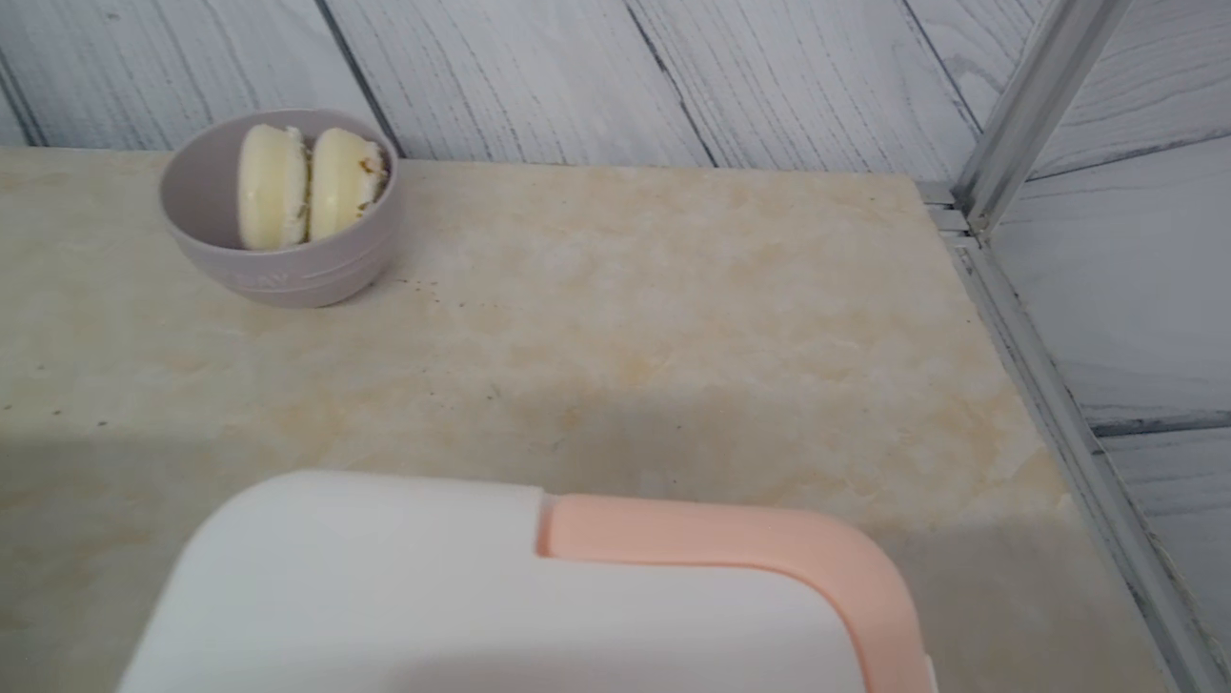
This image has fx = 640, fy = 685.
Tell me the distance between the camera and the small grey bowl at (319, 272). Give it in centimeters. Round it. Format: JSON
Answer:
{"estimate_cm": 32}
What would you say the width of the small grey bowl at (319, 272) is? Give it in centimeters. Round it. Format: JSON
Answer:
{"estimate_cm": 11}
